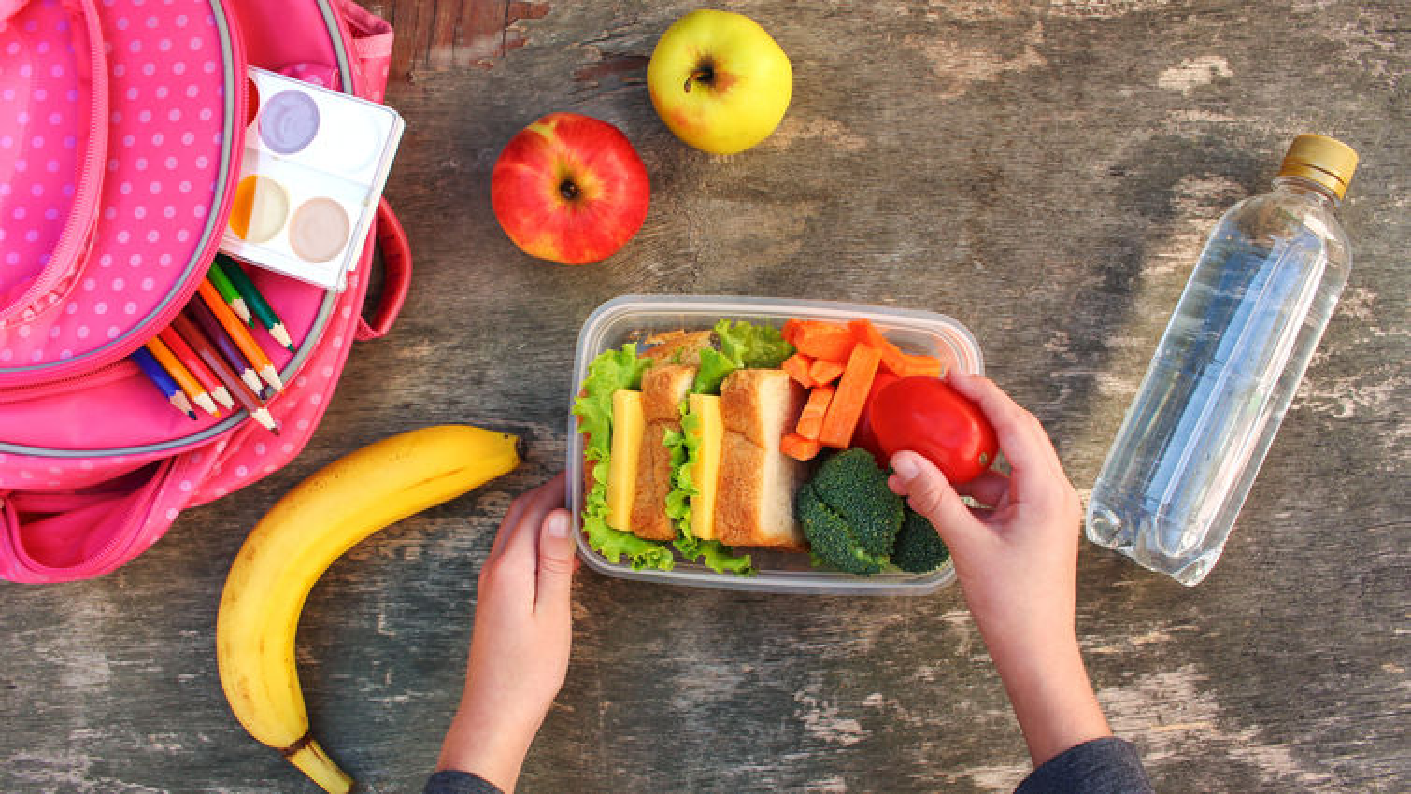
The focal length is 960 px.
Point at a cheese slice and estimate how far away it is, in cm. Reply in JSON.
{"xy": [707, 464], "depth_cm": 41.5}
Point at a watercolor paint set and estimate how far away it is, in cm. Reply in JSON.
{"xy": [309, 178], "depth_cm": 41.1}
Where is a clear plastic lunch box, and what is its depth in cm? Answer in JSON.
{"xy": [757, 311], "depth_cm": 46.4}
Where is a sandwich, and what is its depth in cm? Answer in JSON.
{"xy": [692, 449], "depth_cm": 40.5}
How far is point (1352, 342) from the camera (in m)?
0.497
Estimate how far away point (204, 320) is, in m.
0.415
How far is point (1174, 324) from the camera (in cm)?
49.3
